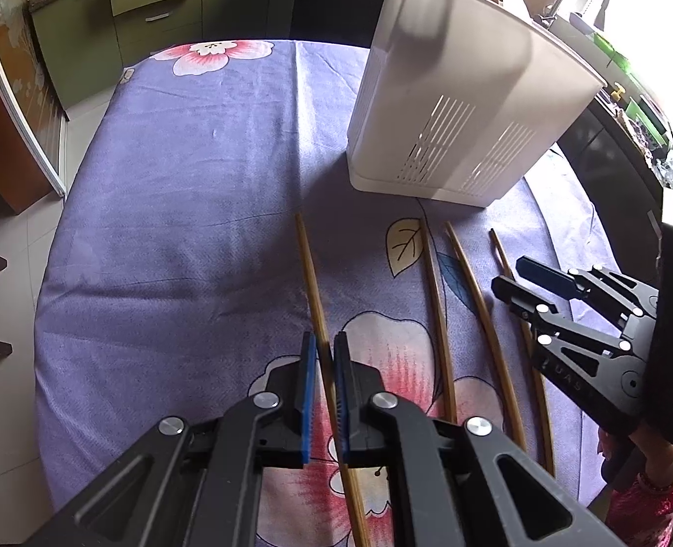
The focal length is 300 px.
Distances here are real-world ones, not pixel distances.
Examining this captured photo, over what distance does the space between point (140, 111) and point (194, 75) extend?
0.246ft

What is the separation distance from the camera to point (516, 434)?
162 millimetres

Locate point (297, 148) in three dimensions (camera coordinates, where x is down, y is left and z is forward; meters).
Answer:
(-0.098, 0.030, 0.221)

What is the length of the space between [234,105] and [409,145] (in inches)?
6.59

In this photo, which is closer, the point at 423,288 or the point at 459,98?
the point at 459,98

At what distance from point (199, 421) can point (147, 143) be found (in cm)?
21.4

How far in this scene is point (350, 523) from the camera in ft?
0.40

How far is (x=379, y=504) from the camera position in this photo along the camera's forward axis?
0.13 meters

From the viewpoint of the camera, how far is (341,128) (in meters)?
0.24

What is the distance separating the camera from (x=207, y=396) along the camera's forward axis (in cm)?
14.1

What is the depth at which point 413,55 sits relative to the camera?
0.368 feet

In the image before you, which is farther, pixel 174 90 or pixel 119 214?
pixel 174 90

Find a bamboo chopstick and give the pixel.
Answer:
(313, 285)

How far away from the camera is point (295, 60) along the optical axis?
28.2 cm

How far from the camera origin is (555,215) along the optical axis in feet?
0.89

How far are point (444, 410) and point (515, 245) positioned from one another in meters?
0.16

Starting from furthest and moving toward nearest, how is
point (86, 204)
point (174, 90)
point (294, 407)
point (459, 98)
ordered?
point (174, 90) → point (86, 204) → point (459, 98) → point (294, 407)

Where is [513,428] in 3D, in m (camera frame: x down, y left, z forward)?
(0.108, -0.125, 0.164)
